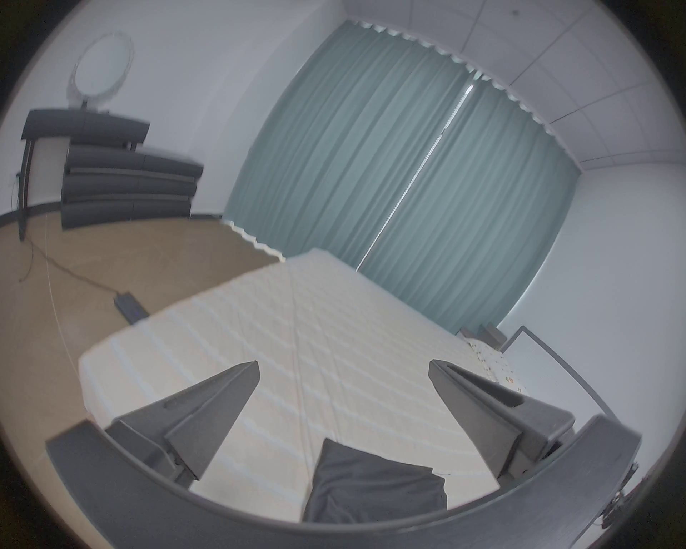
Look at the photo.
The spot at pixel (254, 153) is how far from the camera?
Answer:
1644 mm.
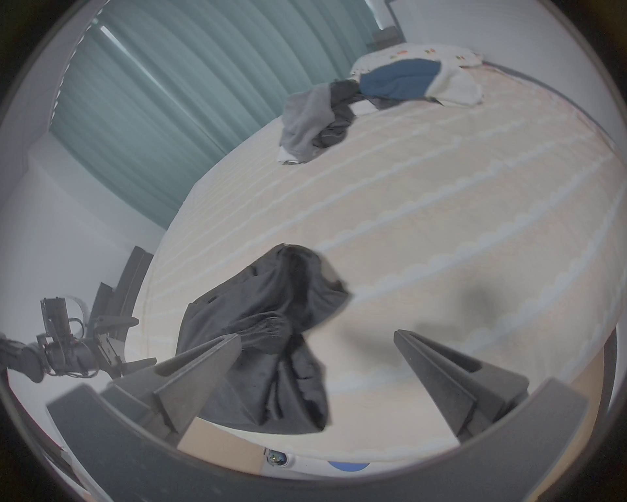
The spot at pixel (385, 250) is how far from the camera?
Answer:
172 mm.
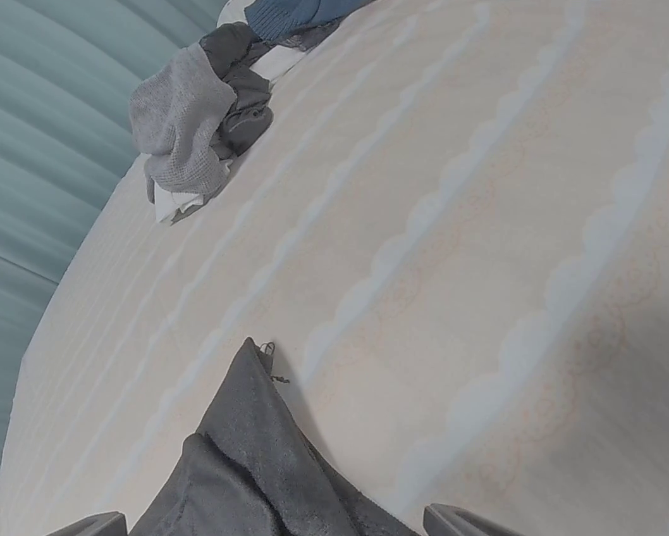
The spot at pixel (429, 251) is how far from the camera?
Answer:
155 mm.
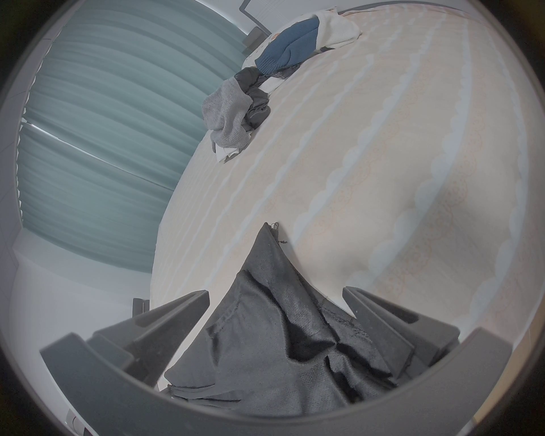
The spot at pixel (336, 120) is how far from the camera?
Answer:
152 mm.
